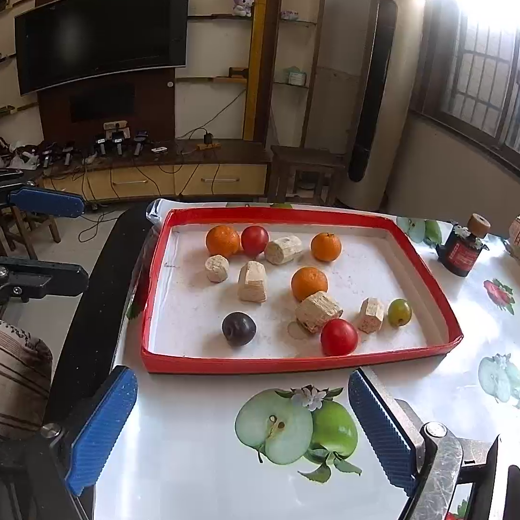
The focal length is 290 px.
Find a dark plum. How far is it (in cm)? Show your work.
Location: (237, 328)
Edge pixels: (229, 314), (248, 343)
Span in pixels = √((248 - 229)² + (343 - 314)²) = 35 px
Real span ≈ 2.8 cm
Distance from the camera = focal length · real span / span in pixels = 290 · 2.8 / 35 = 23.2 cm
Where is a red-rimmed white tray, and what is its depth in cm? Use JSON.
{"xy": [295, 364], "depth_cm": 20.9}
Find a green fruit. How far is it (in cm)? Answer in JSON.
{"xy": [398, 312], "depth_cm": 25.7}
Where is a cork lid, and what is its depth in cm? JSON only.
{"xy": [478, 225], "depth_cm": 29.6}
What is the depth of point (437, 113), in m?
1.393
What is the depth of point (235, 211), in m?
0.346
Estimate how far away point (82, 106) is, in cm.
158.1
